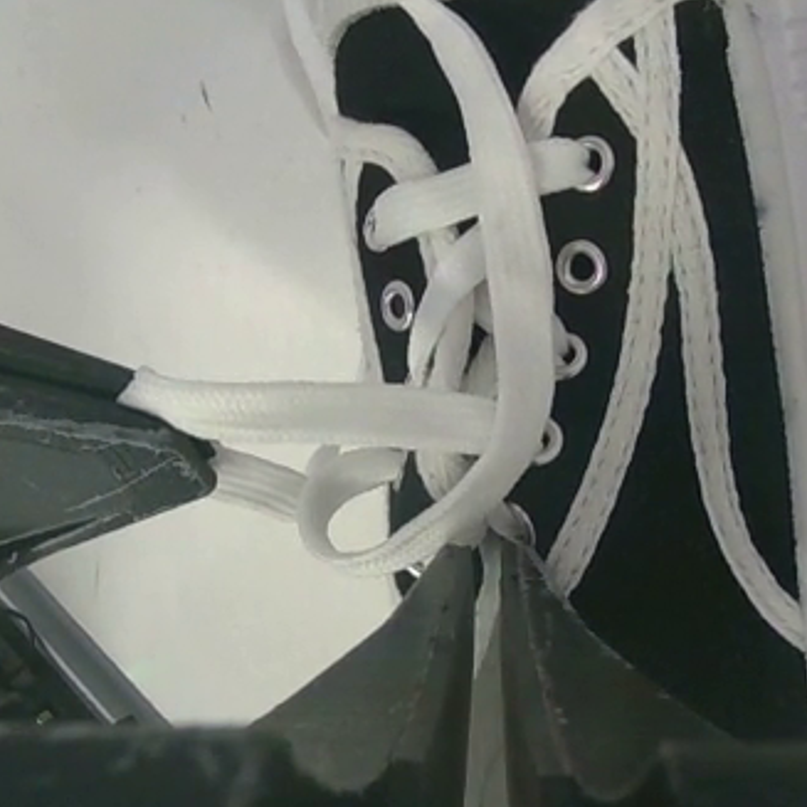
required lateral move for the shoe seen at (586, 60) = Right.
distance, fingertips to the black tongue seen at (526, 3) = 9.0 centimeters.
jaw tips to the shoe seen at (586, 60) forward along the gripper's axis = 5.7 centimeters.
